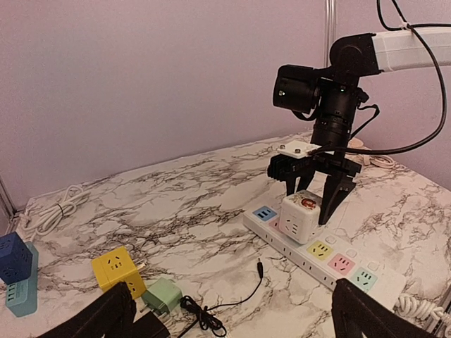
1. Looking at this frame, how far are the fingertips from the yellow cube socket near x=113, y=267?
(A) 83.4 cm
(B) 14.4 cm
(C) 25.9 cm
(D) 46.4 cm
(C)
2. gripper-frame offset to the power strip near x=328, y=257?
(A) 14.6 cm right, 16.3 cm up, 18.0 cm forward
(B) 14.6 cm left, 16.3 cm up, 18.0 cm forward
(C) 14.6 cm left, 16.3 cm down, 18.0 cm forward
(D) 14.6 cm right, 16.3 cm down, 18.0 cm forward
(D)
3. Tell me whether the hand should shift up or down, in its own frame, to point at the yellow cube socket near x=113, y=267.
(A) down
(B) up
(A)
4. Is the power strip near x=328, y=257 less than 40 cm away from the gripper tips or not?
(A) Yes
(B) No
(A)
